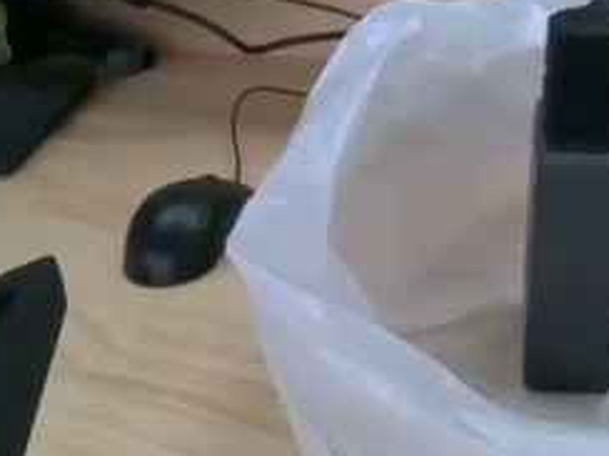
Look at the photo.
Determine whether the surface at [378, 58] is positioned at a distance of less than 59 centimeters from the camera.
Yes.
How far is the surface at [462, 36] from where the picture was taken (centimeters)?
Approx. 33.8 centimeters.
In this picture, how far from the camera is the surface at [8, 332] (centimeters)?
Approx. 10.0 centimeters.
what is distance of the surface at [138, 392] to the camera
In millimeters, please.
Approx. 339 millimeters.
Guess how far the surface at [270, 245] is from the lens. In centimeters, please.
Approx. 25.0 centimeters.
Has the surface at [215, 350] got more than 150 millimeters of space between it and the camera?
Yes.
